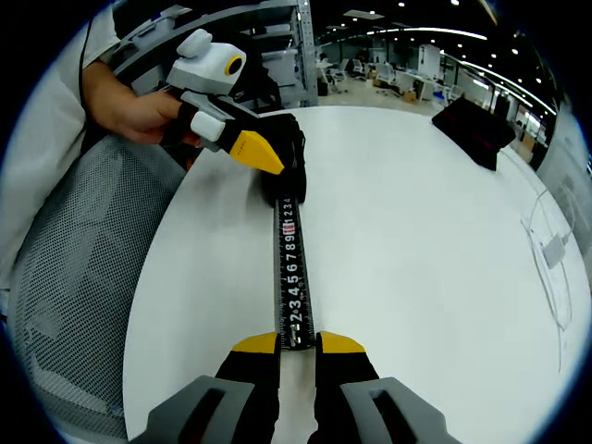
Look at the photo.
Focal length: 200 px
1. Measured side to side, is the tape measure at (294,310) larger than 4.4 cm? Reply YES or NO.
NO
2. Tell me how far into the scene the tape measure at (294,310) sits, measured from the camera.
124 mm
